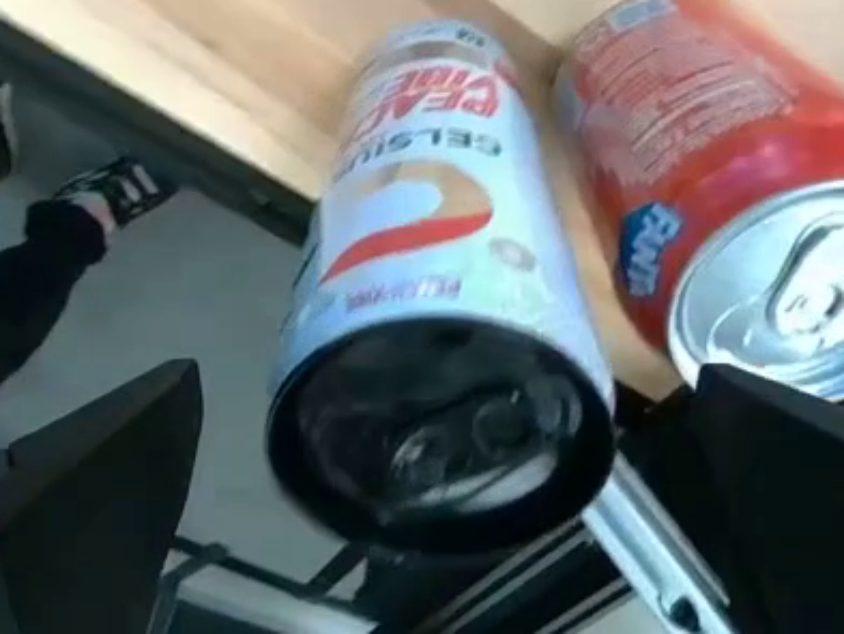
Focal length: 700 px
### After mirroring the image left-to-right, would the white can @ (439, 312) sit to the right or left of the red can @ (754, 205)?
Right

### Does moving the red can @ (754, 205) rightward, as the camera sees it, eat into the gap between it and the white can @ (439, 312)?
No

